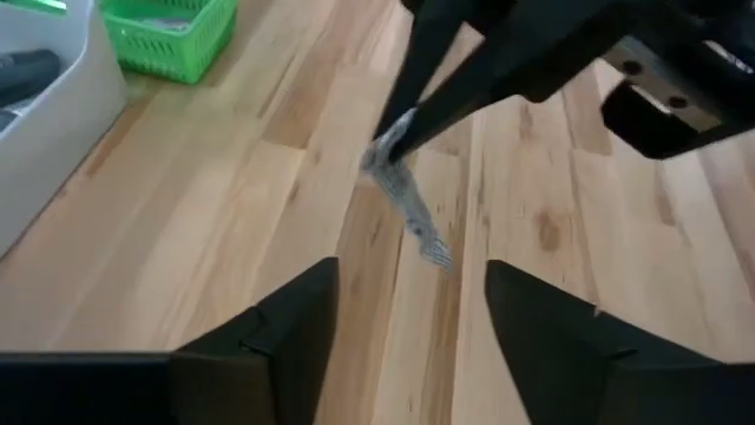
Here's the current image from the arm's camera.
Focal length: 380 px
### What's the approach-axis offset to the white basket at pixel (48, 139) from the fingertips (cm)?
14.0 cm

### In the image from the wrist camera, what shift lines the gripper up on the white basket (cm)?
Left: 21.7 cm and up: 1.9 cm

